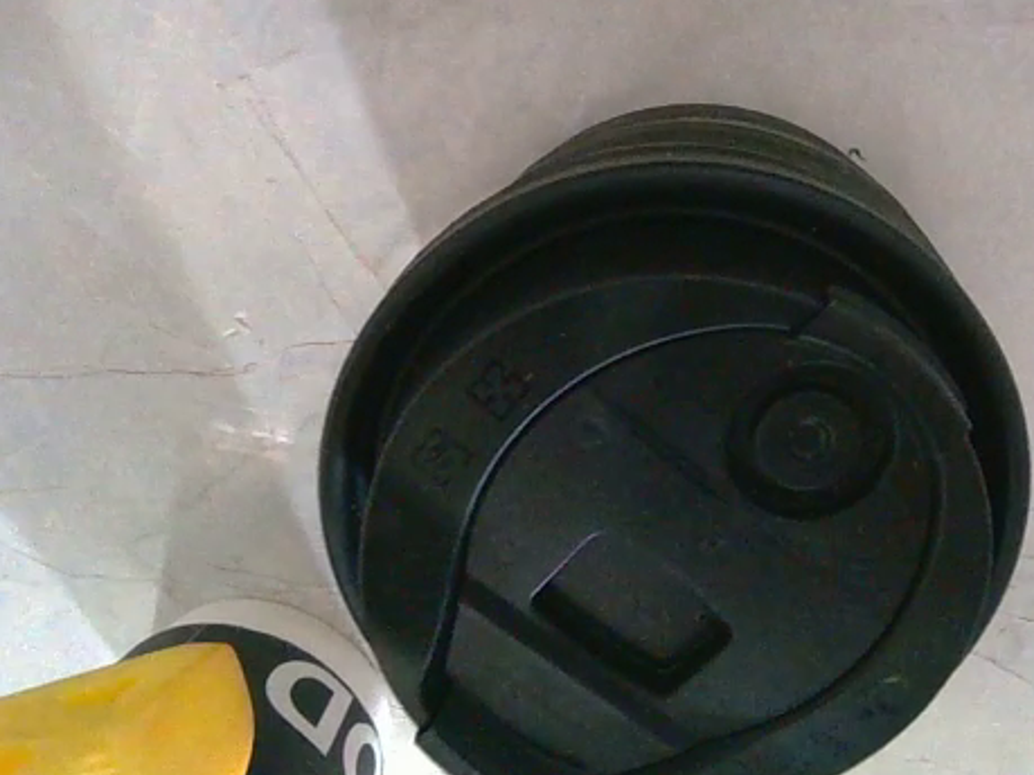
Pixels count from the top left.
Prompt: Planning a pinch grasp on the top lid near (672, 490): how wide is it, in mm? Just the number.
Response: 81

